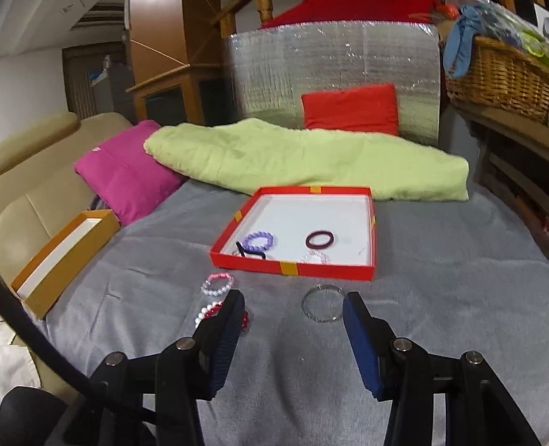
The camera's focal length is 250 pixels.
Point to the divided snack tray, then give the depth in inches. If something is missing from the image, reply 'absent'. absent
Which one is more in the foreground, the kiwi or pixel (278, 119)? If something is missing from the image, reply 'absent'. absent
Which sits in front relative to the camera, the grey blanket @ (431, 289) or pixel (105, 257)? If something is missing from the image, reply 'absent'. grey blanket @ (431, 289)
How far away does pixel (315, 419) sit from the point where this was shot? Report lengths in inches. 7.7
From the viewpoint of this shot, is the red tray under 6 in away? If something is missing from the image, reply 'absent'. No.
